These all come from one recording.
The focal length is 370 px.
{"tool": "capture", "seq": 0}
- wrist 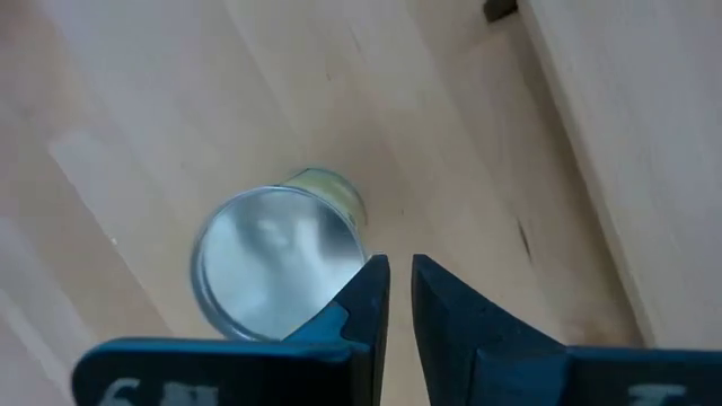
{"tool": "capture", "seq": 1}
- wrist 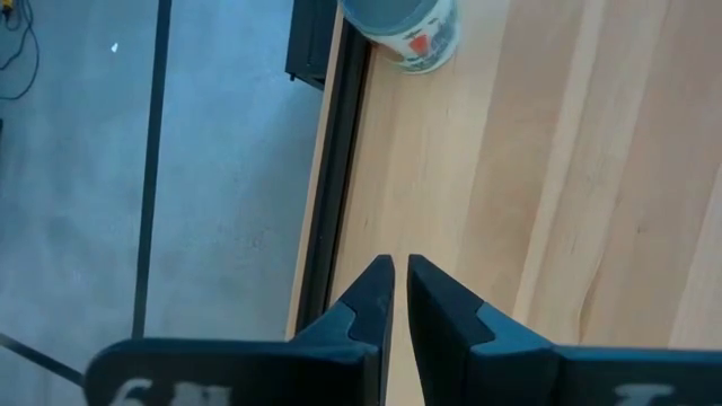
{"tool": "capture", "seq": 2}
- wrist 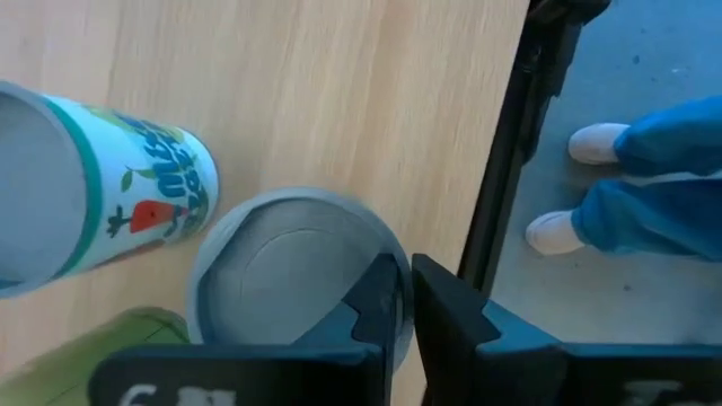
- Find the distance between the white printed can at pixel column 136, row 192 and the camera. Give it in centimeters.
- 12.3 cm
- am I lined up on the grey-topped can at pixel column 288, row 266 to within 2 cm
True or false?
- false
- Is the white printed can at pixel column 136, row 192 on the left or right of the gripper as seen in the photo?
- left
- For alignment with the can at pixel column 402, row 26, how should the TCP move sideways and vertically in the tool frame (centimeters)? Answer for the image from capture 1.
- 1.1 cm to the right, 8.1 cm up
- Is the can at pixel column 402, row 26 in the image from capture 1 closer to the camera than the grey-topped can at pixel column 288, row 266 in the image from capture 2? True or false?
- false
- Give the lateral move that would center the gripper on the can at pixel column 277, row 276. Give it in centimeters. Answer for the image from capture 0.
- 4.8 cm to the left
